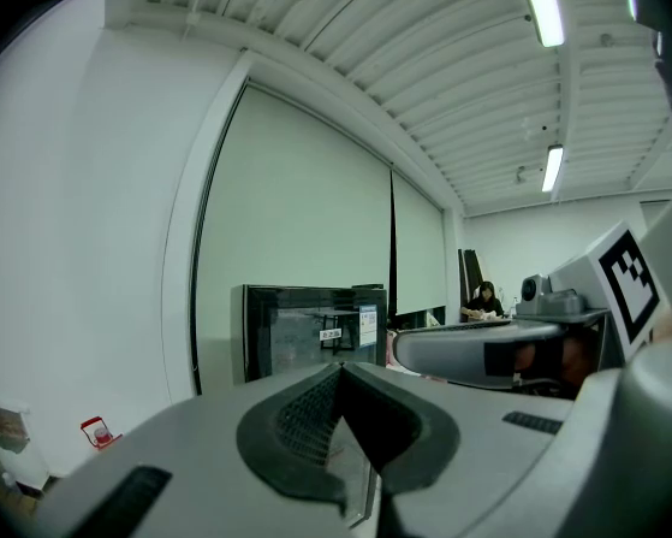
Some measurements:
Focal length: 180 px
Pixel 440,159 sits deeper in the scene than the fridge at 313,329, by 1866 mm.
The scene depth at pixel 281,165 is 1148 mm.
Weighing pixel 293,344 against pixel 412,205 for camera distance, the nearer is pixel 293,344.
distance from the fridge at 313,329 to pixel 281,165 is roughly 1182 mm
